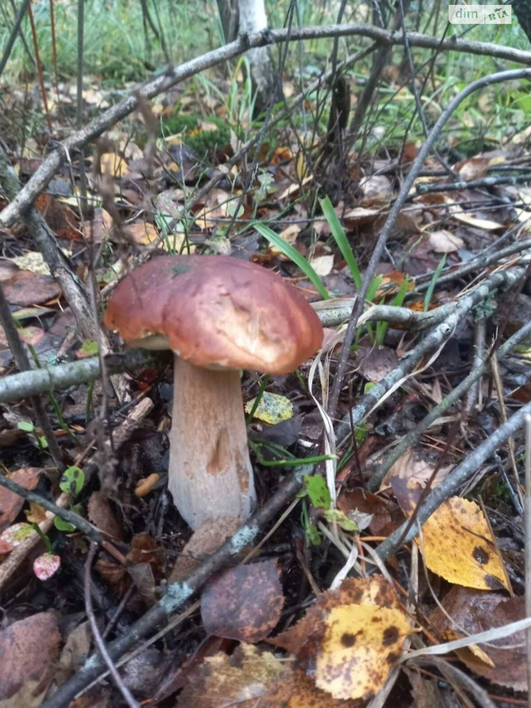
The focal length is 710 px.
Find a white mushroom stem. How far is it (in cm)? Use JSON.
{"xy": [209, 445], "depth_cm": 35.5}
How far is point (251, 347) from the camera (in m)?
0.290
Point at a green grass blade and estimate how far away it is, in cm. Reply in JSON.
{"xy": [341, 240], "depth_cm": 47.8}
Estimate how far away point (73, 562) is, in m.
0.347
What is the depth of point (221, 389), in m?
0.345
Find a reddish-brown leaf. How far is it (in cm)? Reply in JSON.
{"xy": [244, 602], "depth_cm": 31.6}
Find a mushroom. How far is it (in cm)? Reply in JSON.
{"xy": [212, 363], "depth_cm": 28.8}
